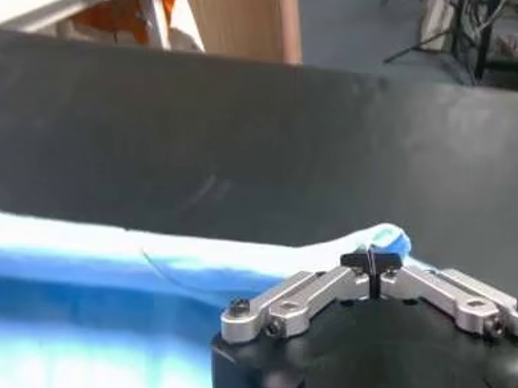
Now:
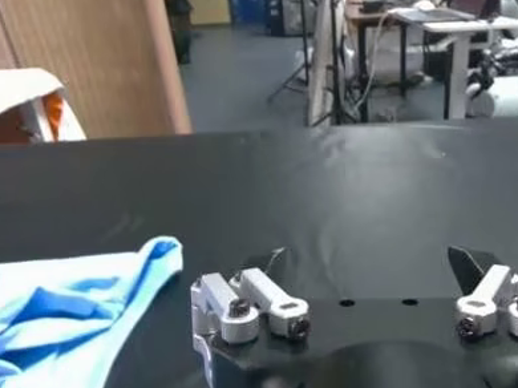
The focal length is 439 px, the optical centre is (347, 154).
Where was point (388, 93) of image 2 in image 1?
[515, 14]
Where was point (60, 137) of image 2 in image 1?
[172, 24]
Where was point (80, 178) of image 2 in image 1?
[174, 106]
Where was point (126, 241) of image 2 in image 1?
[208, 212]
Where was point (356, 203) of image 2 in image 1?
[489, 222]
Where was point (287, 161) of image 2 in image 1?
[407, 131]
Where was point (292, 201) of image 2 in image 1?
[408, 197]
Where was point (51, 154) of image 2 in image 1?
[150, 66]
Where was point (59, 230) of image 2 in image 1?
[142, 176]
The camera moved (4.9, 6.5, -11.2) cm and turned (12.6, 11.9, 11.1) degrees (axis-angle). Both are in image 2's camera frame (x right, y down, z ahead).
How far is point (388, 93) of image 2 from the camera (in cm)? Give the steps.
Same point in image 1: (515, 14)
Lens distortion: small
Without the rotation = (515, 14) rotated by (-12.6, -11.9, -11.1) degrees = (394, 101)
Disparity in y = 101 - 93 = 8 px, too small to triangulate
Estimated depth ≈ 362.4 cm
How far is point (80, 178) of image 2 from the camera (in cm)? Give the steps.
Same point in image 1: (174, 106)
Lens distortion: small
Without the rotation = (174, 106) rotated by (-12.6, -11.9, -11.1) degrees = (58, 251)
Disparity in y = 251 - 178 = 73 px
Pixels from centre = 251 - 154 = 97 px
Depth = (focal length × move down - pixels from centre × move ahead) / disparity = (439 × 6.5 - 97 × (-11.2)) / 73 = (2853.5 - (-1086.4)) / 73 = 3939.9 / 73 = 54.0 cm
